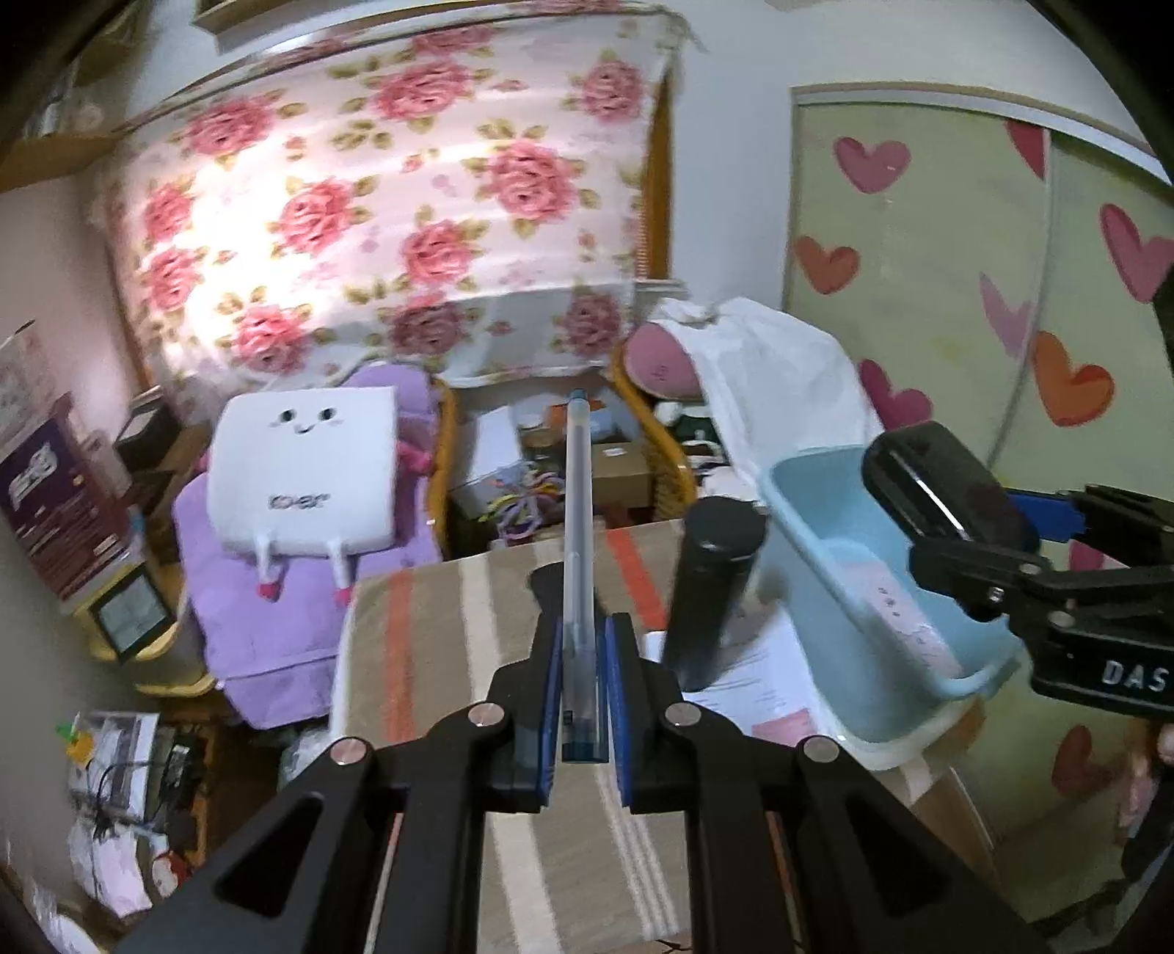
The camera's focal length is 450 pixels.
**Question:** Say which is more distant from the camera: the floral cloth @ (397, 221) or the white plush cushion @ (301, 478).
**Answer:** The floral cloth.

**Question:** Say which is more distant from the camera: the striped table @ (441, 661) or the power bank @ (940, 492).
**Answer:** The striped table.

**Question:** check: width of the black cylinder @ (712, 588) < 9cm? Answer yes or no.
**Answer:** Yes.

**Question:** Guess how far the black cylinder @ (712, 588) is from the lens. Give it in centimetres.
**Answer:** Around 33.0cm.

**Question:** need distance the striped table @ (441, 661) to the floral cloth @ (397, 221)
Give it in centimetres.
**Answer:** Around 89.6cm.

